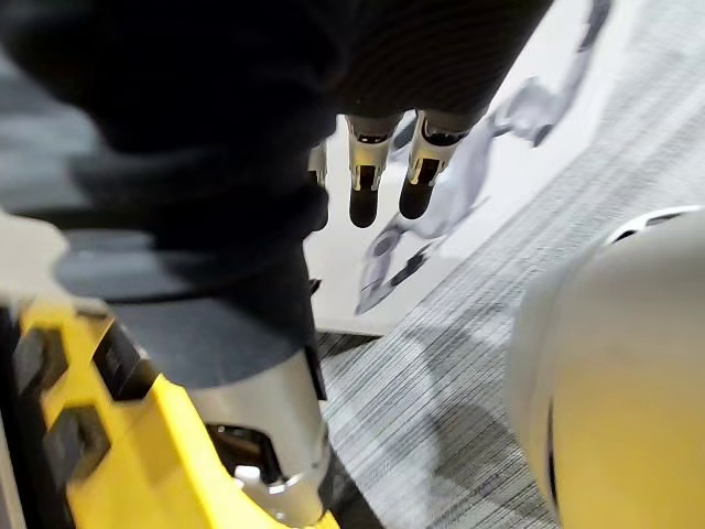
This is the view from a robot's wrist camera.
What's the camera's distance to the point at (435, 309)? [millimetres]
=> 542 millimetres
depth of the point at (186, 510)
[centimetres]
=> 44 centimetres
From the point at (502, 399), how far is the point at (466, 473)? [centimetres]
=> 13 centimetres
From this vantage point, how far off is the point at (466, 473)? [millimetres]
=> 493 millimetres
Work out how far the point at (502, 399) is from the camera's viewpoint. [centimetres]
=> 48 centimetres
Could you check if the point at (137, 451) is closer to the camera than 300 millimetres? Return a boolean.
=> false
